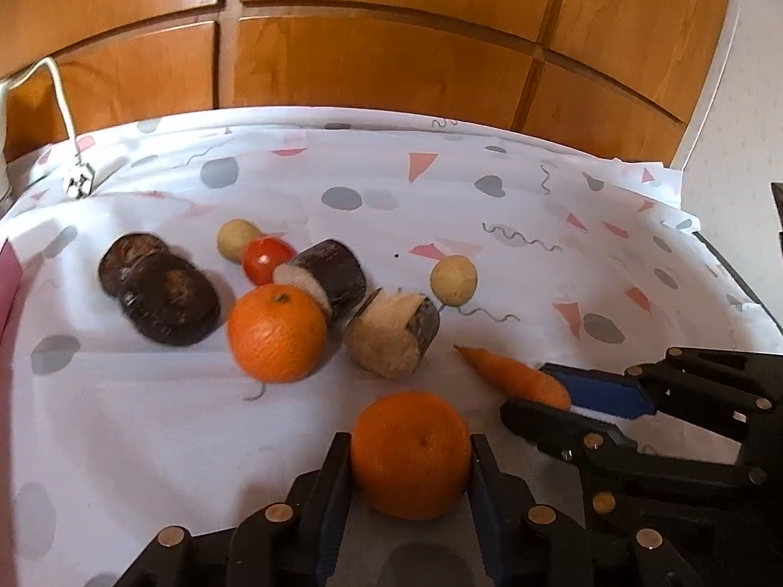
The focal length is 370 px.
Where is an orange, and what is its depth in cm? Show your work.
Pixel: (409, 438)
Edge pixels: (350, 455), (470, 455)
Apparent size = 470 − 350 = 120 px
Actual size ≈ 3.6 cm
Depth = focal length × actual size / apparent size = 370 × 3.6 / 120 = 11.1 cm
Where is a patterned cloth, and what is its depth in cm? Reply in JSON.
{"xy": [117, 436], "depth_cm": 10.4}
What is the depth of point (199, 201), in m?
0.220
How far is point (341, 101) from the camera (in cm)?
35.6
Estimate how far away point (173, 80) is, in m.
0.265
